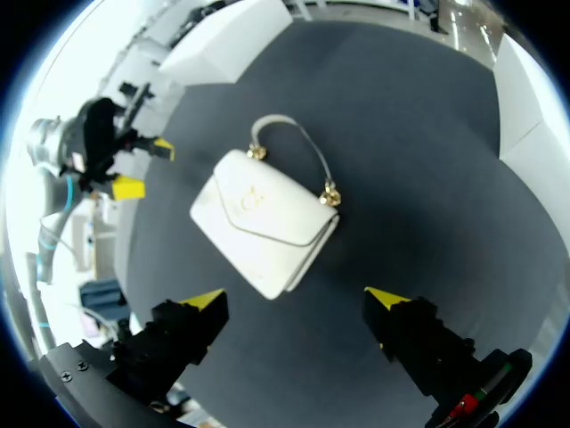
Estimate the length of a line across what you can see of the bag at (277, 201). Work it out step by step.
True size ≈ 20.2 cm
Opposite edges: (226, 257), (322, 153)
Size in pixels = √((322 − 226)² + (257 − 153)²) = 142 px
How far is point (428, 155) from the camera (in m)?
0.21
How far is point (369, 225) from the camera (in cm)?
23.5
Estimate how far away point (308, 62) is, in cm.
29.6
